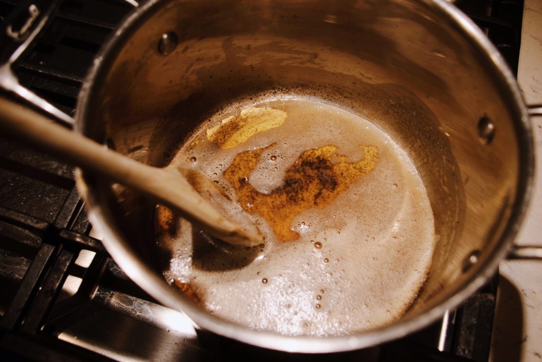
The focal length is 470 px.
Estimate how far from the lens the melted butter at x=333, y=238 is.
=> That's 29.6 centimetres.
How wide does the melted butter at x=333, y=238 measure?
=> 17.5 centimetres wide.
